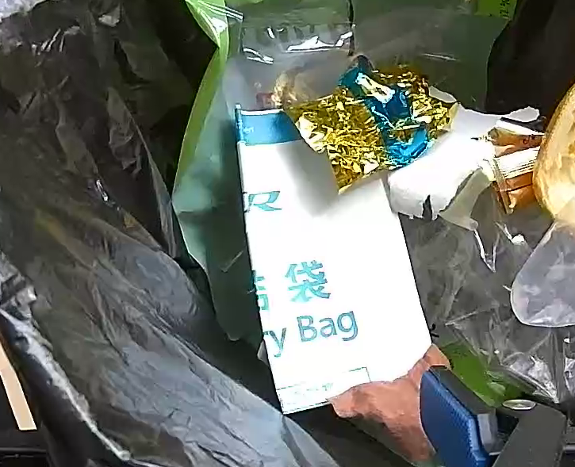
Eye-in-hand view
<question>What is the direct line distance between the spot at pixel (530, 55) and the spot at pixel (484, 235) (centimetres)? Digits only.</question>
<answer>10.3</answer>
<question>Pick the farther one: the spot at pixel (546, 357) or the spot at pixel (530, 55).</question>
<answer>spot at pixel (530, 55)</answer>
<question>From where this photo was taken, how far away is the spot at pixel (404, 116) (centimetres)? Digits only.</question>
<answer>22.3</answer>
<question>If you measured straight from the spot at pixel (233, 132) to the spot at pixel (404, 116) with a ruler, what would you get (centimetres)? Digits only.</question>
<answer>6.5</answer>
<question>Where along the depth axis is the spot at pixel (484, 235), counting from the camera (centimetres)? Digits only.</question>
<answer>21.0</answer>
<question>Tell me the distance between the camera and the spot at pixel (492, 36). (Unit: centimetres) Digits only.</question>
<answer>24.6</answer>
